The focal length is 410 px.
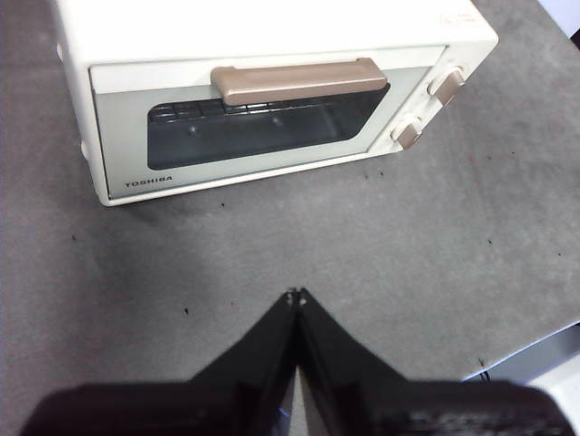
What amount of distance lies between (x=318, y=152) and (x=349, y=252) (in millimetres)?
117

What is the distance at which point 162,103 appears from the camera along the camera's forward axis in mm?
294

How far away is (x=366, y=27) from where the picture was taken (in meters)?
0.318

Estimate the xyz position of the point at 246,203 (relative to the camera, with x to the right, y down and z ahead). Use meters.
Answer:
(-0.048, -0.016, 0.455)

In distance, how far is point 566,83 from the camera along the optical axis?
76.0 cm

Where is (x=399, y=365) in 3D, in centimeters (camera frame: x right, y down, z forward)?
(11.1, 14.9, 41.9)

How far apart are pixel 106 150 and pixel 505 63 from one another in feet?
2.296

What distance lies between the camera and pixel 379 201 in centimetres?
50.9

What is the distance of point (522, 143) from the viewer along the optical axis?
0.643 metres

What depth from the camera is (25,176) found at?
400 mm

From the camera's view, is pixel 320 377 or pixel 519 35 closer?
pixel 320 377

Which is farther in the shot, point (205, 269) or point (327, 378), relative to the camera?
point (205, 269)

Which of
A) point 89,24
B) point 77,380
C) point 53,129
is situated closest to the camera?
point 89,24

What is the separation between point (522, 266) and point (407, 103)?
0.272 meters

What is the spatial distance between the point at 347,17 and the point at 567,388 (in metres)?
0.469

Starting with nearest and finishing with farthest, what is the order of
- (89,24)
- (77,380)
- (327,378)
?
(327,378) → (89,24) → (77,380)

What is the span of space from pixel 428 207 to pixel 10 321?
0.457 meters

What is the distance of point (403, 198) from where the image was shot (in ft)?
1.717

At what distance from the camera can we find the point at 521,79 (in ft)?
2.362

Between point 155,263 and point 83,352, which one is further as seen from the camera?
point 155,263

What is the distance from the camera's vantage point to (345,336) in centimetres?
9.8

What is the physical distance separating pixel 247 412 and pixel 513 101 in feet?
2.493

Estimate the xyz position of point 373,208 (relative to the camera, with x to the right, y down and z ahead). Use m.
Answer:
(0.102, -0.012, 0.501)
